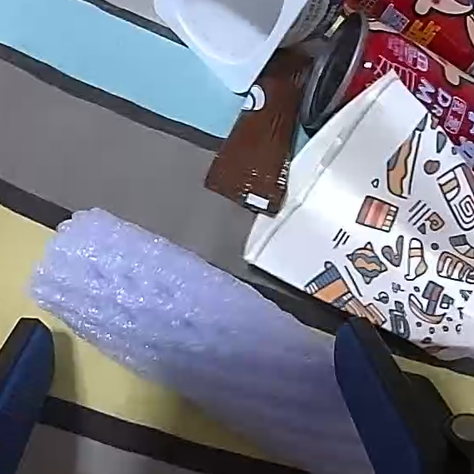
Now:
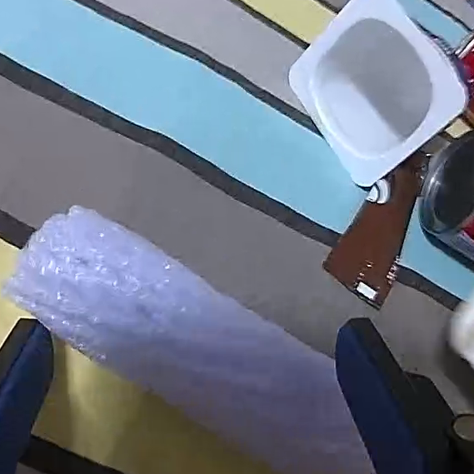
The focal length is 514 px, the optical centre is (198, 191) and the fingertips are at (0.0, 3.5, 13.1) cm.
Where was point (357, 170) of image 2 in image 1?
[229, 76]
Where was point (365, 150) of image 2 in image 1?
[231, 56]
